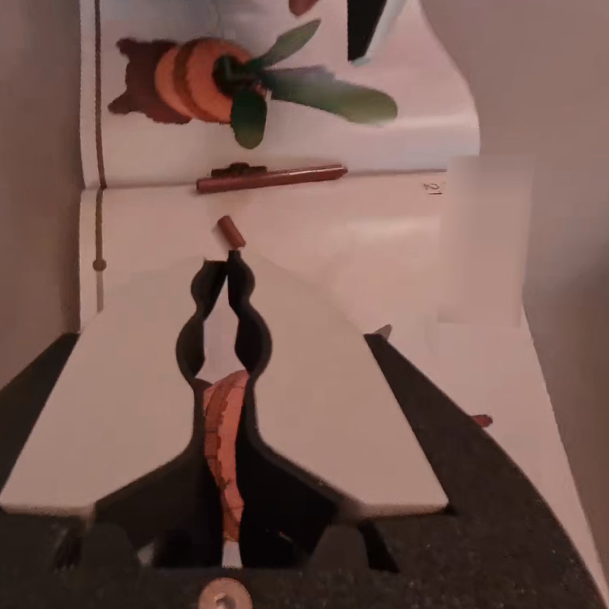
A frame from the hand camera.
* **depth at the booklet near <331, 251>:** 193 millimetres
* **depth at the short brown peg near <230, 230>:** 179 millimetres
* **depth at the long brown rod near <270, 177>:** 189 millimetres
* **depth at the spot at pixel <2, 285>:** 156 millimetres
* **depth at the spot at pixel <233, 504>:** 154 millimetres
